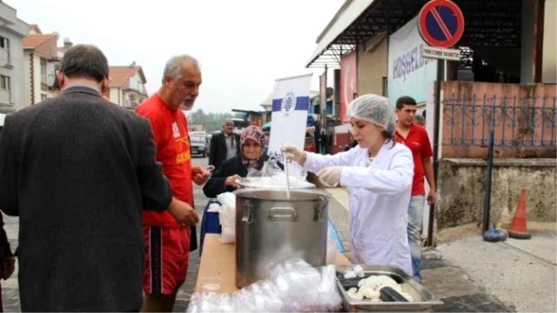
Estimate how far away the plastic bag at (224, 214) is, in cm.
279.1
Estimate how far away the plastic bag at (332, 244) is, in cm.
235.4
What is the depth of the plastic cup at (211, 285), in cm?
204.9
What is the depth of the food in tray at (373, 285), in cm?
173.8
